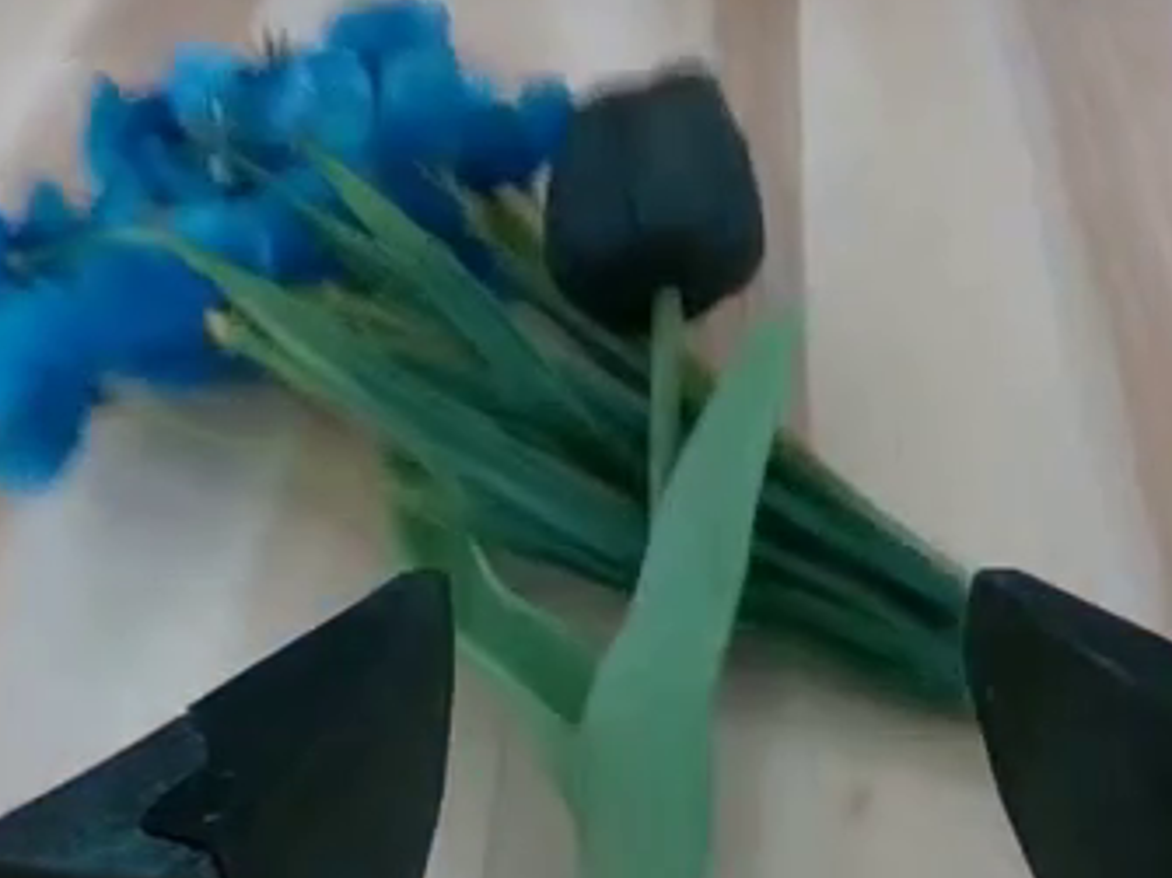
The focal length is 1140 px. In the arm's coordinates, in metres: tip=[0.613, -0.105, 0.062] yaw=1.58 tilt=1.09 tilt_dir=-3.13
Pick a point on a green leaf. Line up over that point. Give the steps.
Green leaf: pixel (676, 662)
Going straight down, the gripper lands at: (692, 810)
Error right in the image ≈ -0.001 m
Error up in the image ≈ 0.017 m
Image right, in the arm's axes = (cos(yaw), sin(yaw)) = (cos(1.58), sin(1.58)) = (-0.009, 1.000)
Image up, in the arm's axes = (-sin(yaw), cos(yaw)) = (-1.000, -0.009)
Move = error right * image right + error up * image up = -0.001 * (-0.009, 1.000) + 0.017 * (-1.000, -0.009) = (-0.017, -0.001) m
Goal = tip + move = (0.613, -0.105) + (-0.017, -0.001) = (0.596, -0.106) m
Length of the move = sqrt((-0.017)^2 + (-0.001)^2) = 0.017 m
Lined up before the move (within 0.02 m)? 0.017 < 0.02, so yes
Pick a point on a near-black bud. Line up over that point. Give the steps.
Near-black bud: pixel (652, 190)
Going straight down, the gripper lands at: (692, 810)
Error right in the image ≈ -0.003 m
Error up in the image ≈ 0.087 m
Image right, in the arm's axes = (cos(yaw), sin(yaw)) = (cos(1.58), sin(1.58)) = (-0.009, 1.000)
Image up, in the arm's axes = (-sin(yaw), cos(yaw)) = (-1.000, -0.009)
Move = error right * image right + error up * image up = -0.003 * (-0.009, 1.000) + 0.087 * (-1.000, -0.009) = (-0.087, -0.004) m
Goal = tip + move = (0.613, -0.105) + (-0.087, -0.004) = (0.526, -0.109) m
Length of the move = sqrt((-0.087)^2 + (-0.004)^2) = 0.087 m
Lined up before the move (within 0.02 m)? 0.087 >= 0.02, so no
